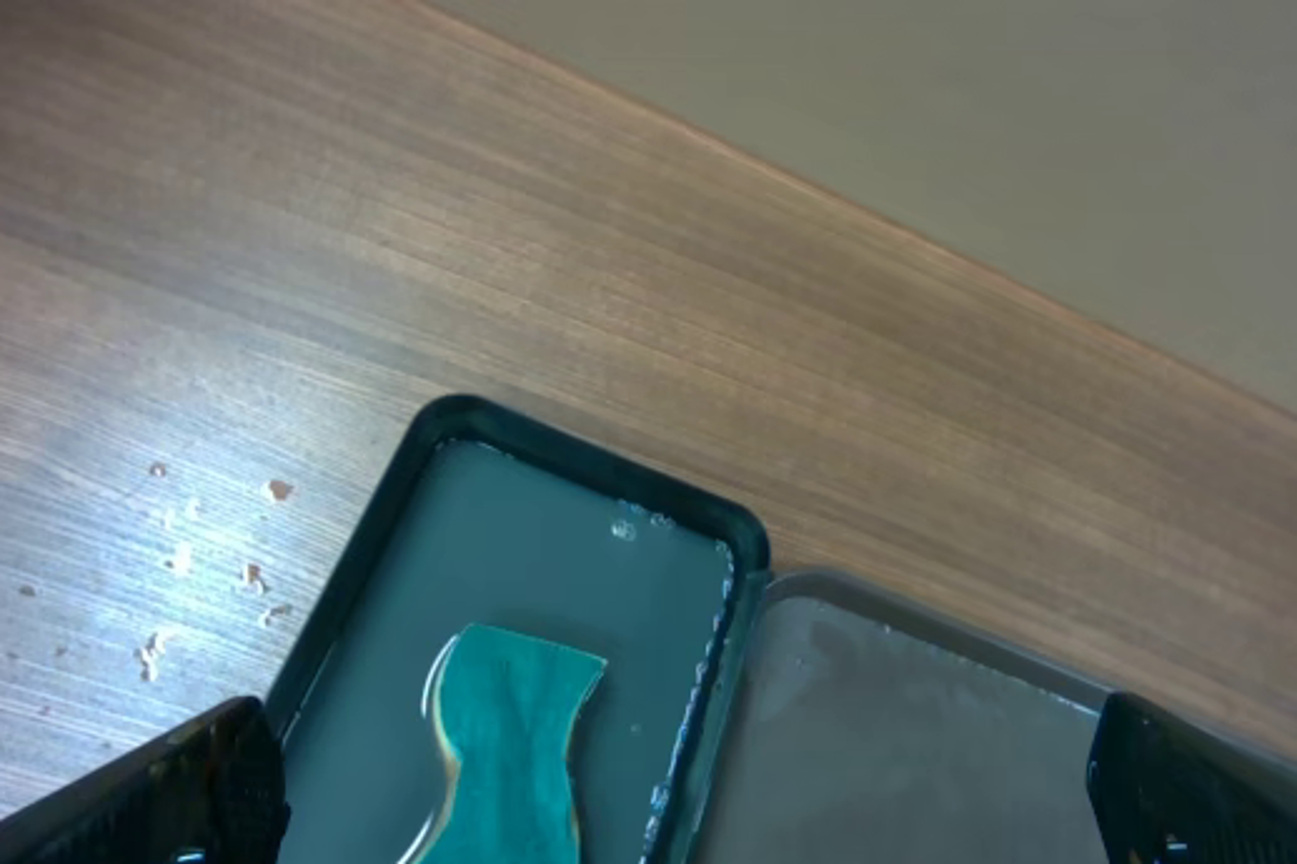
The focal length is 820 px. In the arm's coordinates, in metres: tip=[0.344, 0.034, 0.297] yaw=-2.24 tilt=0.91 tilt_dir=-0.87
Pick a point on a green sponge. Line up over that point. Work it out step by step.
Green sponge: pixel (512, 687)
Spot straight below the gripper: (517, 795)
Gap right in the picture ≈ -0.006 m
Gap up in the picture ≈ 0.045 m
Picture right, in the arm's axes = (cos(yaw), sin(yaw)) = (cos(-2.24), sin(-2.24)) = (-0.620, -0.784)
Picture up, in the arm's axes = (-sin(yaw), cos(yaw)) = (0.784, -0.620)
Move = gap right · picture right + gap up · picture up = -0.006 · (-0.620, -0.784) + 0.045 · (0.784, -0.620) = (0.039, -0.023) m
Goal = tip + move = (0.344, 0.034) + (0.039, -0.023) = (0.383, 0.011) m
Distance to move = √(0.039² + (-0.023)²) = 0.045 m
Lined up to begin with (within 0.02 m)? 0.045 ≥ 0.02, so no
